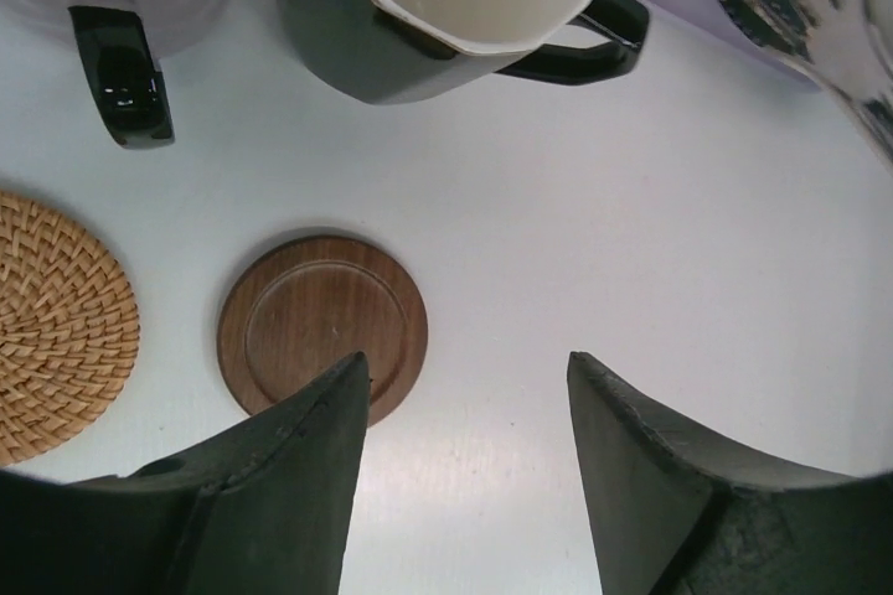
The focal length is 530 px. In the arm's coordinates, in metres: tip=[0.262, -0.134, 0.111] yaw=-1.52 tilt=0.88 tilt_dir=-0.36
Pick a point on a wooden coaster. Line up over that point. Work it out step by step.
Wooden coaster: pixel (323, 303)
Going straight down, the gripper lands at: (374, 320)
Offset right in the image ≈ -0.023 m
Offset up in the image ≈ 0.008 m
Image right, in the arm's axes = (cos(yaw), sin(yaw)) = (cos(-1.52), sin(-1.52)) = (0.051, -0.999)
Image up, in the arm's axes = (-sin(yaw), cos(yaw)) = (0.999, 0.051)
Move = offset right × image right + offset up × image up = -0.023 × (0.051, -0.999) + 0.008 × (0.999, 0.051) = (0.007, 0.023) m
Target = tip + move = (0.262, -0.134) + (0.007, 0.023) = (0.269, -0.111) m
Distance to move = √(0.007² + 0.023²) = 0.024 m
Lined up already (within 0.02 m)? 0.024 ≥ 0.02, so no
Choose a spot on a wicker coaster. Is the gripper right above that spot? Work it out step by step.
Wicker coaster: pixel (42, 316)
Going straight down, the gripper lands at: (374, 320)
Offset right in the image ≈ -0.120 m
Offset up in the image ≈ 0.008 m
Image right, in the arm's axes = (cos(yaw), sin(yaw)) = (cos(-1.52), sin(-1.52)) = (0.051, -0.999)
Image up, in the arm's axes = (-sin(yaw), cos(yaw)) = (0.999, 0.051)
Move = offset right × image right + offset up × image up = -0.120 × (0.051, -0.999) + 0.008 × (0.999, 0.051) = (0.002, 0.120) m
Target = tip + move = (0.262, -0.134) + (0.002, 0.120) = (0.264, -0.014) m
Distance to move = √(0.002² + 0.120²) = 0.120 m
Lined up (within 0.02 m)? 0.120 ≥ 0.02, so no
